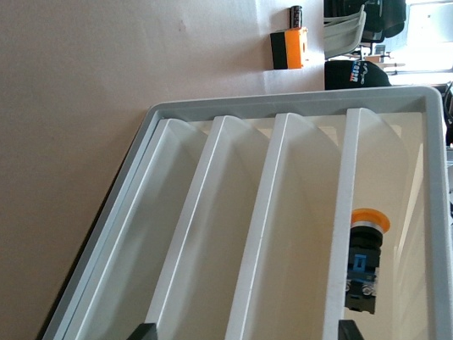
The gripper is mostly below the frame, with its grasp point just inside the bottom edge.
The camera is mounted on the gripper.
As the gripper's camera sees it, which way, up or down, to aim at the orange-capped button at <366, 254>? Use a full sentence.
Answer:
Judging by the wrist camera, the tool tip reaches alignment with the orange-capped button at <366, 254> by moving up.
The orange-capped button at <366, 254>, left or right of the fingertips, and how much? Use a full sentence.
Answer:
The lateral offset of the orange-capped button at <366, 254> from the gripper fingertips is 83 mm to the right.
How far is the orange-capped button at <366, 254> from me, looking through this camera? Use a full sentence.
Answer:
The estimated depth of the orange-capped button at <366, 254> from the camera is 250 mm.
